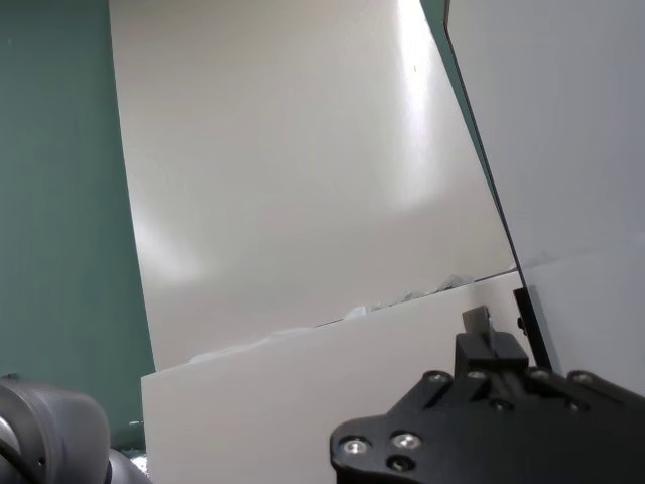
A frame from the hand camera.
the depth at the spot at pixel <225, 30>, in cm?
Somewhere near 152.3 cm.

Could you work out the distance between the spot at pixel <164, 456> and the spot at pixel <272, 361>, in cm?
Just about 25.8 cm.

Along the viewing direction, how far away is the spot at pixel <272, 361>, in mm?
Roughly 1115 mm.

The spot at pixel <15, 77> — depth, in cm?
It's about 175.6 cm away.

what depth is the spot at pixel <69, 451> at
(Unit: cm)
Roughly 48.9 cm.

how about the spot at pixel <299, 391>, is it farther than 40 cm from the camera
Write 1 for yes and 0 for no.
1

